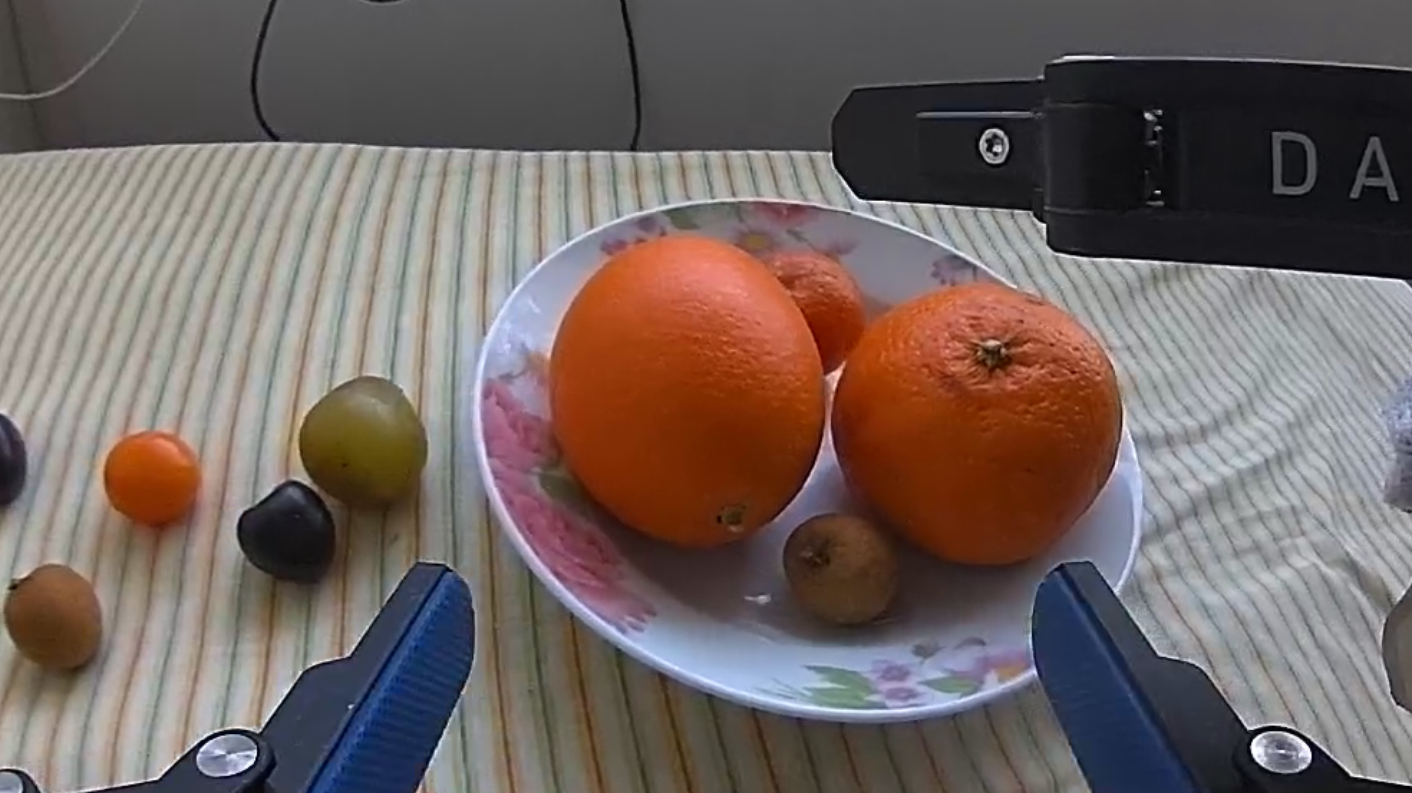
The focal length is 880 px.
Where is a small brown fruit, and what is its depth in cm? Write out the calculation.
Position in the image: (838, 554)
Endpoints: (784, 570), (897, 570)
Size in the image = 897 − 784 = 113 px
Real size ≈ 2.6 cm
Distance = focal length × real size / size in the image = 880 × 2.6 / 113 = 20.2 cm
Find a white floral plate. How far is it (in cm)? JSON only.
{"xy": [711, 618], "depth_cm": 18.6}
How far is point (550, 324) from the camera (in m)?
0.234
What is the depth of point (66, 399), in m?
0.211
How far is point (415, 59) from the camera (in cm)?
48.6
